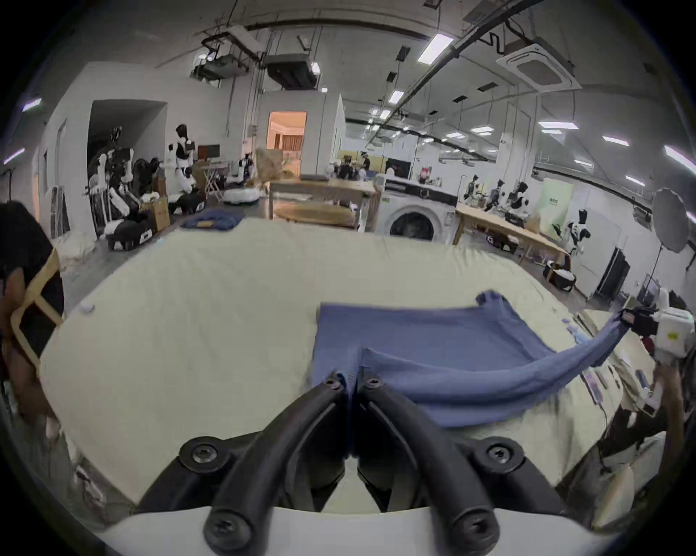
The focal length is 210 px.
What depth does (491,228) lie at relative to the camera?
1.407m

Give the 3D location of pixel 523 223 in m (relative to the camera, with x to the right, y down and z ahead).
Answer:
(2.065, -0.646, 1.805)

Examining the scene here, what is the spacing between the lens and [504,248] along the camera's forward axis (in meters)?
3.494

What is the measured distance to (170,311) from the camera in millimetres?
349

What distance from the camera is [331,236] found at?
2.943ft

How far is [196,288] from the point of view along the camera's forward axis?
1.421ft

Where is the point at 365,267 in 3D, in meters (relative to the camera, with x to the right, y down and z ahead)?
(0.056, -0.037, 0.680)

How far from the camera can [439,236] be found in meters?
1.491

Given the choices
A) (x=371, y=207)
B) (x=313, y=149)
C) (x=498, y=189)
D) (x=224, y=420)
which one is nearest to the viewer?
(x=224, y=420)

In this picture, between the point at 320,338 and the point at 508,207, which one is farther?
the point at 508,207

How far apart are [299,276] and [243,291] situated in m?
0.164

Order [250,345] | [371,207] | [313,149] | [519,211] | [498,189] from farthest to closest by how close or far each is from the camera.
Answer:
[313,149], [498,189], [519,211], [371,207], [250,345]

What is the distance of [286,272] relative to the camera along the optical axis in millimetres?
571

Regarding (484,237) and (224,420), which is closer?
(224,420)

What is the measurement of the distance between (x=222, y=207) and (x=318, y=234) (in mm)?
3277

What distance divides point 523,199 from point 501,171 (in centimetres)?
272.9

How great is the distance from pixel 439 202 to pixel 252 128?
5948 millimetres

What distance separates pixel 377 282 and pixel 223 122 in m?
6.400

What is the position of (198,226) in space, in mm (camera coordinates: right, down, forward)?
(-655, -229, 733)

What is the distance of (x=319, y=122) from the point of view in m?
4.793

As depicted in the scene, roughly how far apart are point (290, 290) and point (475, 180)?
703.4 cm

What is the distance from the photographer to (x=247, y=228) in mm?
831

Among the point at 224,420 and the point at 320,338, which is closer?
the point at 224,420
